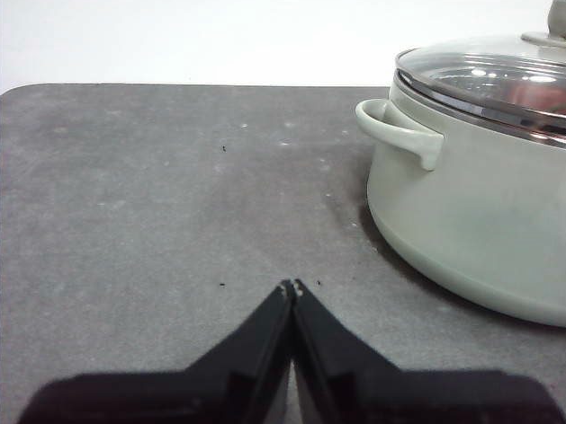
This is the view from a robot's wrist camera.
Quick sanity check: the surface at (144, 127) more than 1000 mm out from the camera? nope
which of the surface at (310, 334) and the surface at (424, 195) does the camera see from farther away the surface at (424, 195)
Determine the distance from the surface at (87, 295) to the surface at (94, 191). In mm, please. 152 mm
